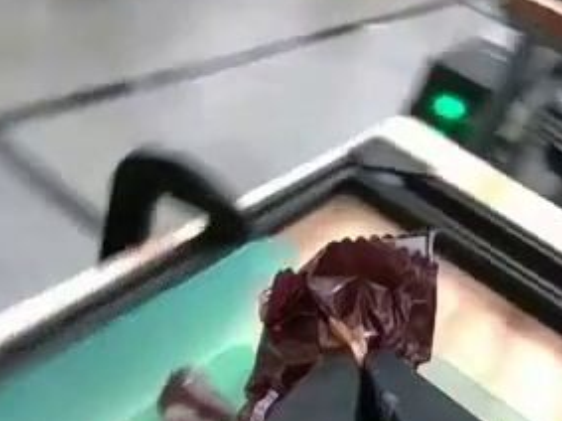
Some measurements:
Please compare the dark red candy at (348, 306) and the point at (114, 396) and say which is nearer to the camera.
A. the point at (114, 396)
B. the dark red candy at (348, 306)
B

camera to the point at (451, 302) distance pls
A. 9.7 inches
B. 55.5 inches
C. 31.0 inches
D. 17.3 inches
D

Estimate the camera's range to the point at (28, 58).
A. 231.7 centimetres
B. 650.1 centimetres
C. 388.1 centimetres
A

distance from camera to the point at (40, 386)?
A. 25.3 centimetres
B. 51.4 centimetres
A

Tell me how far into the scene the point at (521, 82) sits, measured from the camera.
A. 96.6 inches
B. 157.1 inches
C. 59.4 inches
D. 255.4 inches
C

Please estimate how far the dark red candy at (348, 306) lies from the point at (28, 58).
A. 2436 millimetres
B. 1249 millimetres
A

